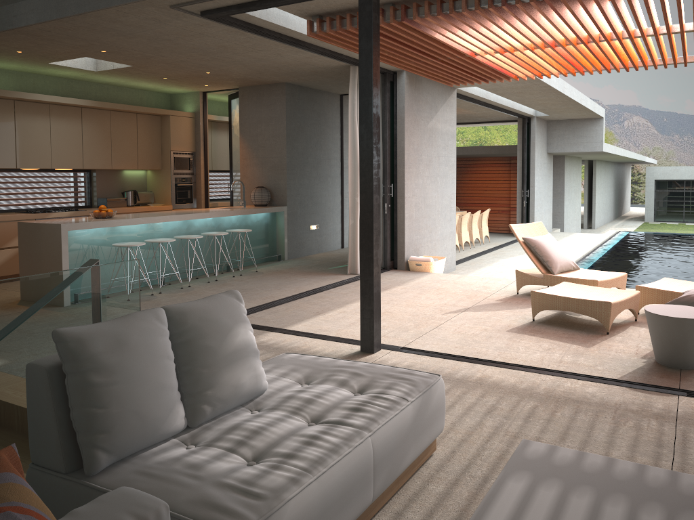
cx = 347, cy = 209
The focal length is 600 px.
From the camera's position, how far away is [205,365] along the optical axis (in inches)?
97.1

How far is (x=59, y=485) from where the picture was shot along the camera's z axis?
80.2 inches

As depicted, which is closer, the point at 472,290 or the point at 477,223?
the point at 472,290

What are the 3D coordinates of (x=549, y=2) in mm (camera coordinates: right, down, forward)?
(1604, -1640, 4731)

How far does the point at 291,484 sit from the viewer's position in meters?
1.94

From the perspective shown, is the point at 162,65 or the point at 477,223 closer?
the point at 162,65

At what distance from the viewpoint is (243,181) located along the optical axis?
411 inches

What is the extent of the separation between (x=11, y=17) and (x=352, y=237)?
15.9ft

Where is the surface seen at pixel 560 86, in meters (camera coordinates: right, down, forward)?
(4.01, -2.32, 11.22)

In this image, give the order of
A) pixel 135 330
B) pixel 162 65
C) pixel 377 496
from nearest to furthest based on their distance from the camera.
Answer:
pixel 135 330
pixel 377 496
pixel 162 65

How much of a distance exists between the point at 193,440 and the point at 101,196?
334 inches

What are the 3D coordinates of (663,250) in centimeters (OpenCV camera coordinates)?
(711, 92, 1343)

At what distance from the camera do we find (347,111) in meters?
11.6

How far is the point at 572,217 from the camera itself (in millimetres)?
20955

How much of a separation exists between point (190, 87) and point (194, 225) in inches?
123

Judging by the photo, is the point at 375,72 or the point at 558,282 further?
the point at 558,282

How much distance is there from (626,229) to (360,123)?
2386 cm

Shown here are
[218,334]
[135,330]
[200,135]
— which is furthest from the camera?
[200,135]

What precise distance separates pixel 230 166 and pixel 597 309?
7.63 meters

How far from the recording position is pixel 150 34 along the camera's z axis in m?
6.53

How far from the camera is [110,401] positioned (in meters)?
2.06

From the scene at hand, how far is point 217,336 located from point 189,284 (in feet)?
17.3

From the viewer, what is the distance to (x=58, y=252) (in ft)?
21.3
